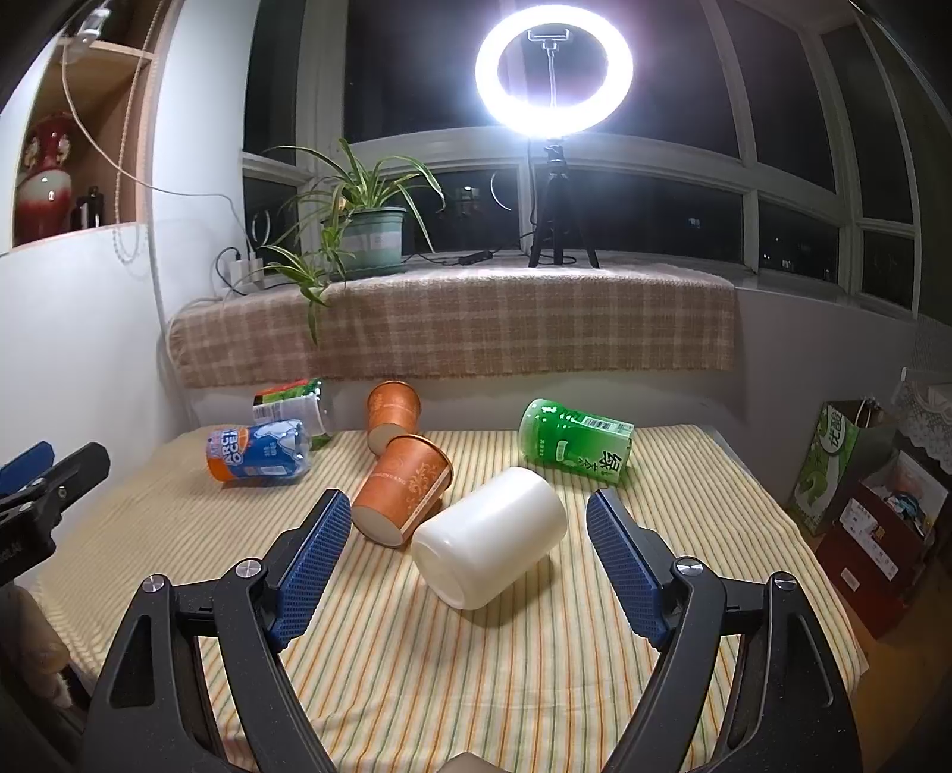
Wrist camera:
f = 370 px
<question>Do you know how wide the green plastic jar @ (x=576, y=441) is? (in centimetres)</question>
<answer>Something like 6.1 cm.</answer>
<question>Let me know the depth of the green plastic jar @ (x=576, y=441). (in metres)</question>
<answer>Roughly 0.353 m.</answer>
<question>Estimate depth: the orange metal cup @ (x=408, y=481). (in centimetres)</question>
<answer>29.3 cm, roughly.</answer>
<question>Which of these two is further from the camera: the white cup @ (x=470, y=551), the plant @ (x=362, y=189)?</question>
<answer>I'd go with the plant.</answer>
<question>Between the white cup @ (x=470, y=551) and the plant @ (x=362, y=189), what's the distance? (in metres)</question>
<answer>Roughly 0.566 m.</answer>
